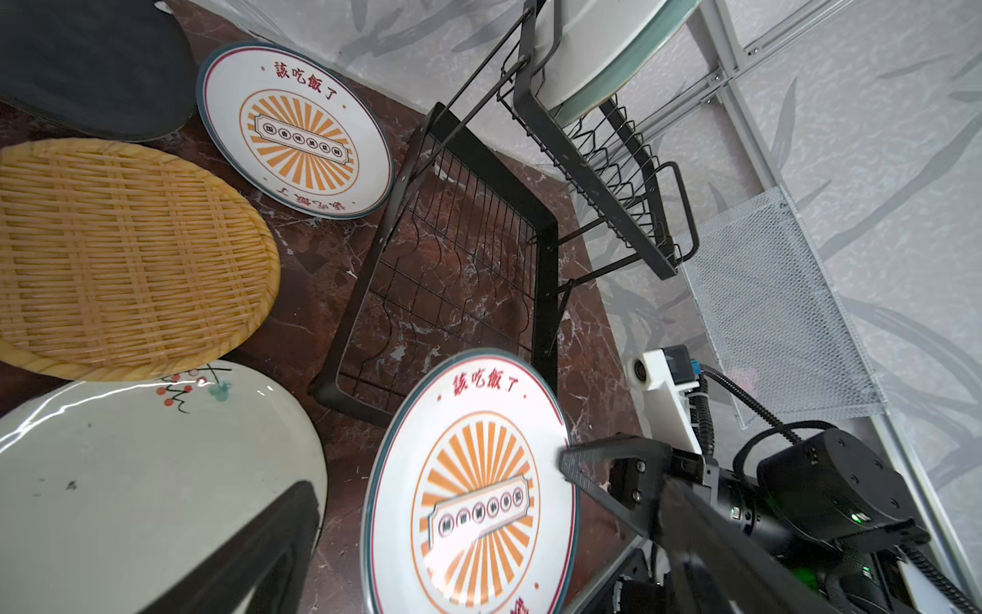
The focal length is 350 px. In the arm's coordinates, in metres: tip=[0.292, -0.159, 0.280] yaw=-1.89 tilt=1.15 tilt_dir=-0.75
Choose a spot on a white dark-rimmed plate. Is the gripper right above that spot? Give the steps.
White dark-rimmed plate: pixel (468, 521)
Spot straight below the gripper: (249, 511)
Offset right in the image ≈ 0.091 m
Offset up in the image ≈ -0.007 m
Image right, in the arm's axes = (cos(yaw), sin(yaw)) = (cos(-1.89), sin(-1.89)) = (-0.314, -0.949)
Image up, in the arm's axes = (-sin(yaw), cos(yaw)) = (0.949, -0.314)
Move = offset right × image right + offset up × image up = 0.091 × (-0.314, -0.949) + (-0.007) × (0.949, -0.314) = (-0.035, -0.084) m
Goal = tip + move = (0.292, -0.159) + (-0.035, -0.084) = (0.257, -0.243) m
Length of the move = √((-0.035)² + (-0.084)²) = 0.091 m
Lined up (within 0.02 m)? 0.091 ≥ 0.02, so no
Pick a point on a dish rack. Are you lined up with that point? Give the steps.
Dish rack: pixel (390, 342)
Spot straight below the gripper: (249, 511)
Offset right in the image ≈ 0.095 m
Offset up in the image ≈ 0.158 m
Image right, in the arm's axes = (cos(yaw), sin(yaw)) = (cos(-1.89), sin(-1.89)) = (-0.314, -0.949)
Image up, in the arm's axes = (-sin(yaw), cos(yaw)) = (0.949, -0.314)
Move = offset right × image right + offset up × image up = 0.095 × (-0.314, -0.949) + 0.158 × (0.949, -0.314) = (0.120, -0.140) m
Goal = tip + move = (0.292, -0.159) + (0.120, -0.140) = (0.412, -0.299) m
Length of the move = √(0.120² + (-0.140)²) = 0.184 m
Lined up (within 0.02 m)? 0.184 ≥ 0.02, so no
